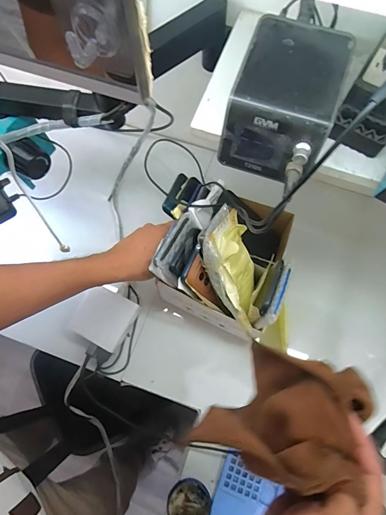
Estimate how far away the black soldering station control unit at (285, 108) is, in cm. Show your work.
Edges: (306, 23), (262, 176)
Actual size ≈ 15.2 cm
Apparent size = √((306 − 262)² + (176 − 23)²) = 159 px
Focal length ≈ 330 px
Distance = focal length × actual size / apparent size = 330 × 15.2 / 159 = 31.5 cm
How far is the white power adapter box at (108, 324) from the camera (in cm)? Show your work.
Edges: (118, 293), (90, 342)
Actual size ≈ 9.5 cm
Apparent size = √((118 − 90)² + (342 − 293)²) = 56 px
Distance = focal length × actual size / apparent size = 330 × 9.5 / 56 = 56.0 cm
